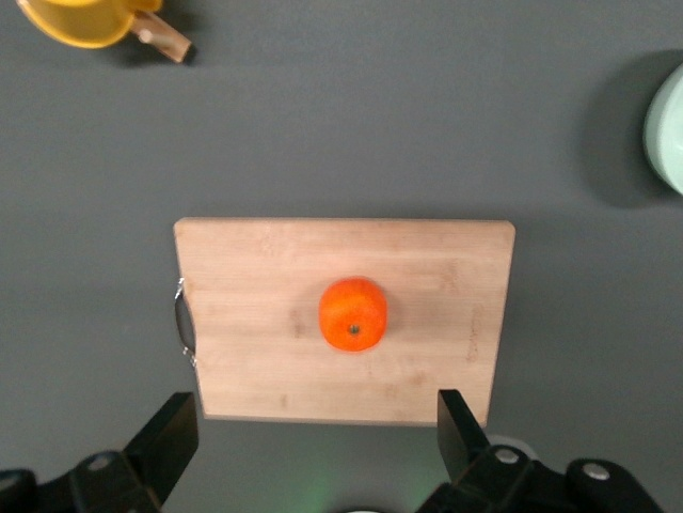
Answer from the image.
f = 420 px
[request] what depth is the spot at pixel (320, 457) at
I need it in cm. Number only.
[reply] 51.7
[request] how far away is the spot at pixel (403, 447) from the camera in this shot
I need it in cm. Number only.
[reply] 50.4
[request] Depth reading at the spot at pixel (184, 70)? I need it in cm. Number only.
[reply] 36.9
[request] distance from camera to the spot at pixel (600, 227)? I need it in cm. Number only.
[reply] 40.1
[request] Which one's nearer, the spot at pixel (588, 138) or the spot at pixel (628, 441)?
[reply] spot at pixel (588, 138)
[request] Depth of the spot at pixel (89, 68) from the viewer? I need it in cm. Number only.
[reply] 37.2
